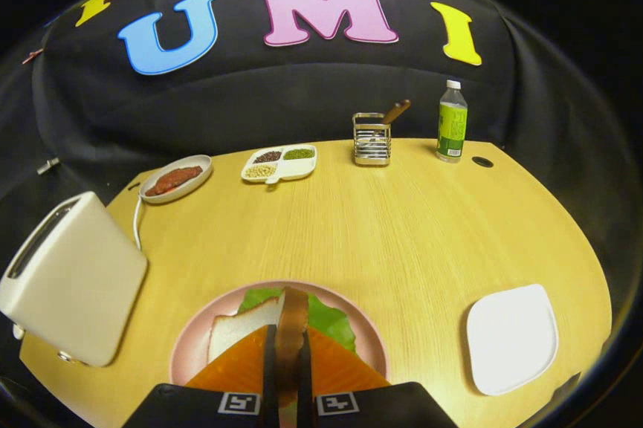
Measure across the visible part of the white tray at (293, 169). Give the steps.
Physical size ≈ 15.2 cm
Edge pixels: (242, 168), (316, 160)
Size in pixels = √((316 − 242)² + (168 − 160)²) = 74 px
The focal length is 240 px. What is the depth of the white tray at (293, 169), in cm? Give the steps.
Depth = focal length × physical size ÷ size in pixels = 240 × 15.2 ÷ 74 = 49.3 cm
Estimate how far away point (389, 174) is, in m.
0.418
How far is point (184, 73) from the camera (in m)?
0.469
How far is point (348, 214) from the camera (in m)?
0.346
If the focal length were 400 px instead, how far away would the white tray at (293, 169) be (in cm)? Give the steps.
Depth = focal length × physical size ÷ size in pixels = 400 × 15.2 ÷ 74 = 82.2 cm
